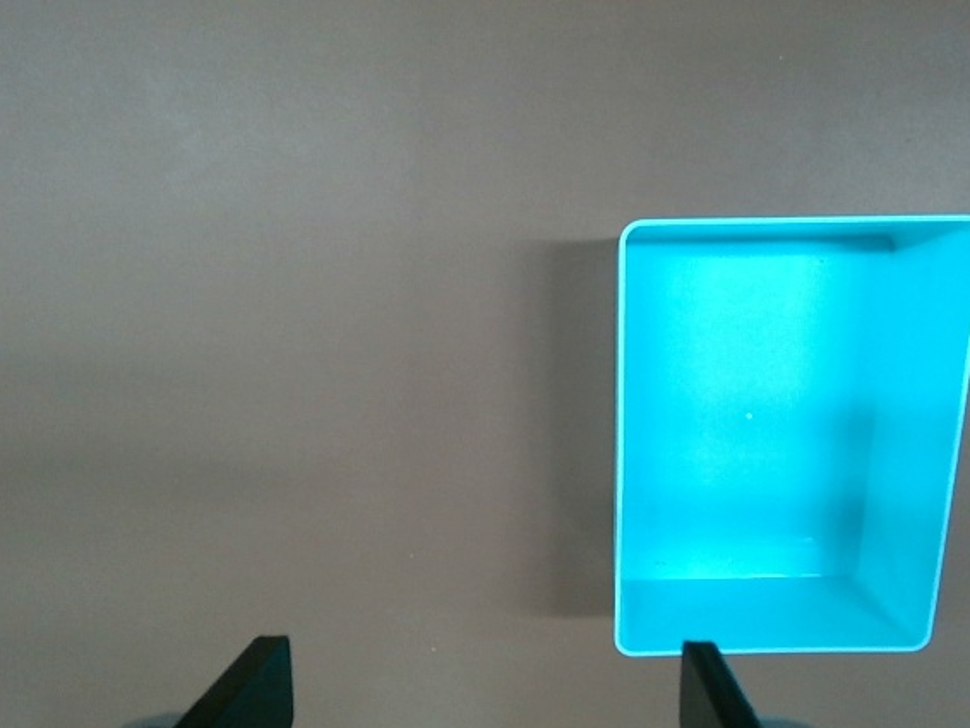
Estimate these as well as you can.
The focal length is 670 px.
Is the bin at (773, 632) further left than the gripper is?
No.
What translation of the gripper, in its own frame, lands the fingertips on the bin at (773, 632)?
Right 20.0 cm, down 15.3 cm and forward 33.8 cm.
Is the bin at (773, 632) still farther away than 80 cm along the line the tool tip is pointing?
No.
